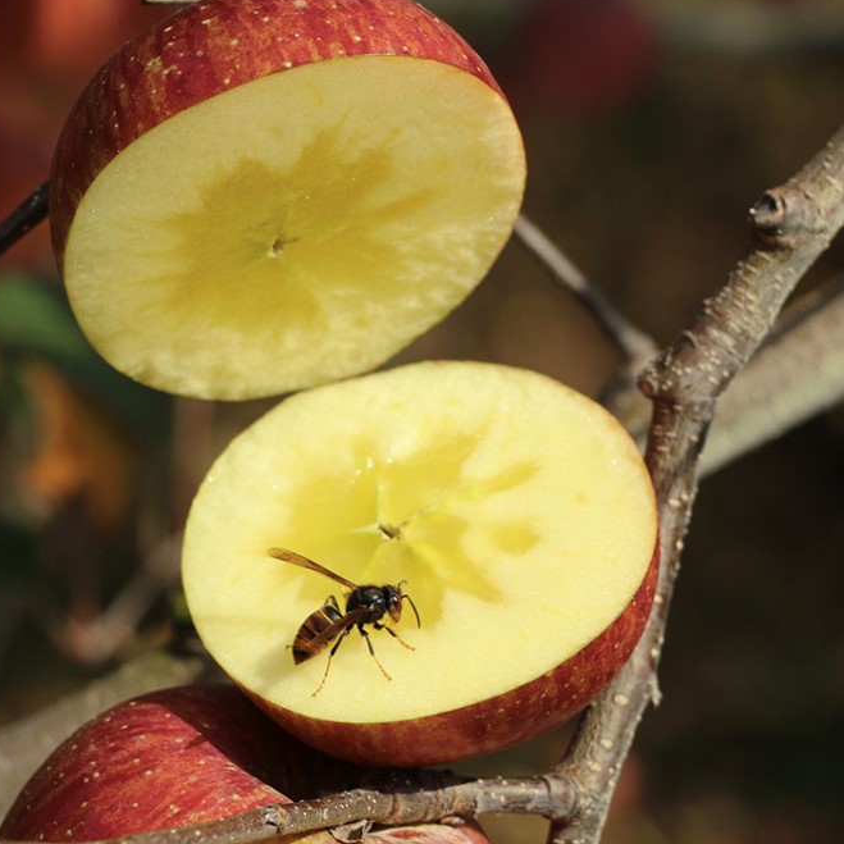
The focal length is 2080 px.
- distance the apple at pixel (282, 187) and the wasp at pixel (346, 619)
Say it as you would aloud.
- Eight centimetres.
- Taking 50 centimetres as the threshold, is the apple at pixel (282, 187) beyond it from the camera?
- No.
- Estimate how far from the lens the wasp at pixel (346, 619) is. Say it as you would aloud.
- Thirty-five centimetres.
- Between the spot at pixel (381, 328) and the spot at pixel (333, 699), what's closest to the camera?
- The spot at pixel (333, 699).
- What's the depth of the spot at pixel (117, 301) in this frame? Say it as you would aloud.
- Thirty-eight centimetres.
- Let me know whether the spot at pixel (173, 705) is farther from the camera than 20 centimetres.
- Yes.
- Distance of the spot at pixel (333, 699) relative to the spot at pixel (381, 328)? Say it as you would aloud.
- Nine centimetres.
